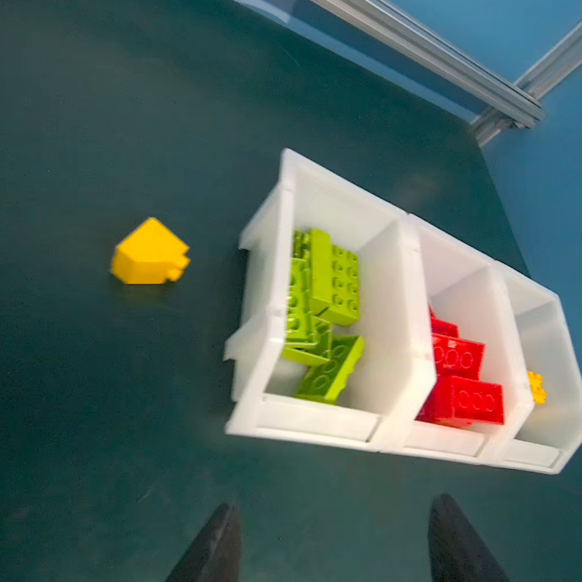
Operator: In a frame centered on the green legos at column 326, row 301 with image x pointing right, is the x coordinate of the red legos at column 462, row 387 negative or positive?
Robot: positive
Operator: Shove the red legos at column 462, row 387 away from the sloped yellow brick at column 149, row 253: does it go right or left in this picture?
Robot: right
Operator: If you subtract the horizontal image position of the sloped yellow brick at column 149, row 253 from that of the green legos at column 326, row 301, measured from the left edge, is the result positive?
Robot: yes
